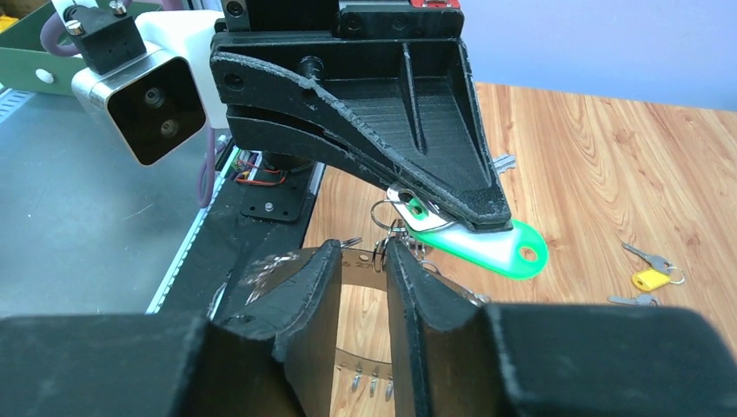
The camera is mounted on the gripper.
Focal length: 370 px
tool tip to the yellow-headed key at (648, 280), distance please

41.6 centimeters

